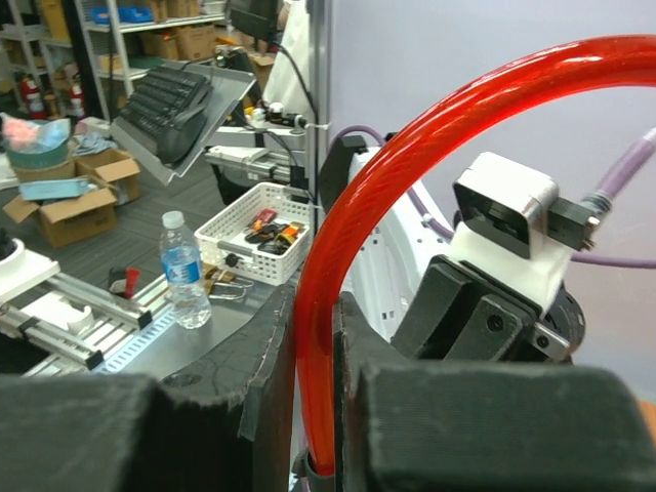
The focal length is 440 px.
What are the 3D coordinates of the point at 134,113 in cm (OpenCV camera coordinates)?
(-34.6, -23.8, 78.6)

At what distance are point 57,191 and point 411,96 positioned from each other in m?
2.416

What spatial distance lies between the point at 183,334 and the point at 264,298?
0.548 ft

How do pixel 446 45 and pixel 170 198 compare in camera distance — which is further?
pixel 170 198

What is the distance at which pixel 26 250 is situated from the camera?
0.861 meters

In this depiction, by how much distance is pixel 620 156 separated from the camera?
1.950ft

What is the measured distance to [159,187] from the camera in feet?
10.184

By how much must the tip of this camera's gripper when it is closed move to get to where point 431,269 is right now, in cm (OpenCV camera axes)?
(5.7, -0.5, 7.6)

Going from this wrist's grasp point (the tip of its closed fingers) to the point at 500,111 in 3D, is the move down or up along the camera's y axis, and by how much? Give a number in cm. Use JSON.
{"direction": "up", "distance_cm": 4.8}

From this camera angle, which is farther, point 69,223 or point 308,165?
point 69,223

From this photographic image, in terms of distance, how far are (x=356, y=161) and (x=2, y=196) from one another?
3.183 metres

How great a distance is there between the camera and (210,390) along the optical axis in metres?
0.067

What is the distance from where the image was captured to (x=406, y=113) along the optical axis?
70.1cm

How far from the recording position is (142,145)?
70.8 centimetres

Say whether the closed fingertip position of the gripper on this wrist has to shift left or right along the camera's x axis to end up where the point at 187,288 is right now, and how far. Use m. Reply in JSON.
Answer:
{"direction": "left", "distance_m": 0.237}

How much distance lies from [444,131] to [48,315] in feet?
2.990

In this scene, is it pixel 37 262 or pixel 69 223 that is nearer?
pixel 37 262

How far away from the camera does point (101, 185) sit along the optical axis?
2.631 metres

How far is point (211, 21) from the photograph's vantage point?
408.5cm

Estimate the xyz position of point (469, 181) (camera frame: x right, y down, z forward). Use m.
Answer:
(0.067, -0.030, 0.205)

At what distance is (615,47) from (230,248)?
0.848m

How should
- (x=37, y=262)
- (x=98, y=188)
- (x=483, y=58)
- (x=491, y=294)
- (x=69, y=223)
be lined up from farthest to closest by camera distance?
1. (x=98, y=188)
2. (x=69, y=223)
3. (x=37, y=262)
4. (x=483, y=58)
5. (x=491, y=294)

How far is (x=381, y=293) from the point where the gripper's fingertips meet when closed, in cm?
39.2

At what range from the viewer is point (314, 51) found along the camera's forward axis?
2.302 ft

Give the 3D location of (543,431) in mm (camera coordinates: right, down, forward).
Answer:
(15, 13, 31)

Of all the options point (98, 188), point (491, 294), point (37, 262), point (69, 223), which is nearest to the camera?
point (491, 294)

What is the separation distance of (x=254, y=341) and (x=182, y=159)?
1.856 ft
